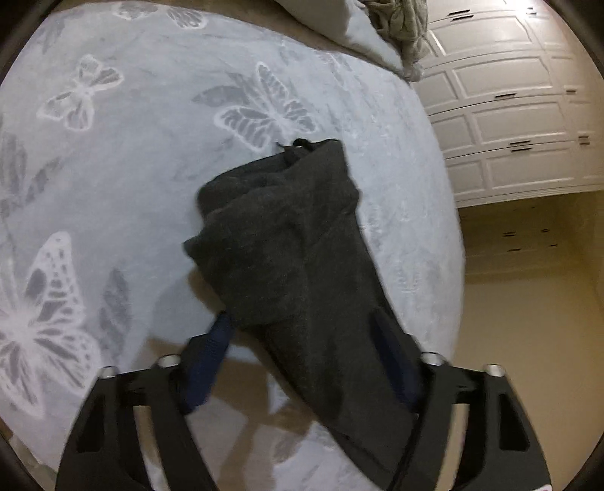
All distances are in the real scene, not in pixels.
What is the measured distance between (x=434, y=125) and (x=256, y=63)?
6.301 ft

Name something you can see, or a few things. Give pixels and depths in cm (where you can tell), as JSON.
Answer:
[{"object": "bunched grey blanket", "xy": [399, 27]}, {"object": "pale blue butterfly-print bedspread", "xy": [132, 170], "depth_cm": 10.5}]

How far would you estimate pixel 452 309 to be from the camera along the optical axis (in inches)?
32.38

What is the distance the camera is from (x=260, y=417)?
0.507 feet

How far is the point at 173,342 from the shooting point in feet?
0.39

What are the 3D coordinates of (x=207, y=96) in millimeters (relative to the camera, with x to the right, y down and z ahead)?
(-76, -125, 142)

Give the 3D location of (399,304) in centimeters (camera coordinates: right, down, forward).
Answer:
(16.5, 8.5, 37.3)

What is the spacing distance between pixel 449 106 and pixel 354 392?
2044 millimetres

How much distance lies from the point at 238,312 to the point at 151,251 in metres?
0.06

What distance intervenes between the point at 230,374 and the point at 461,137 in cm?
209.5

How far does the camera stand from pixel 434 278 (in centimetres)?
58.8

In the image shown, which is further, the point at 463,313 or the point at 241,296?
the point at 463,313

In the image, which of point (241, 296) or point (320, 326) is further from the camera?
point (320, 326)

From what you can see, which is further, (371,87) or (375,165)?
(371,87)

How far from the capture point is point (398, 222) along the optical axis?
15.77 inches

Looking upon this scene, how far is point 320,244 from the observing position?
0.21 m

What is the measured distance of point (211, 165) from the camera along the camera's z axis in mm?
147

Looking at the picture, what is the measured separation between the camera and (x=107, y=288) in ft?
0.30
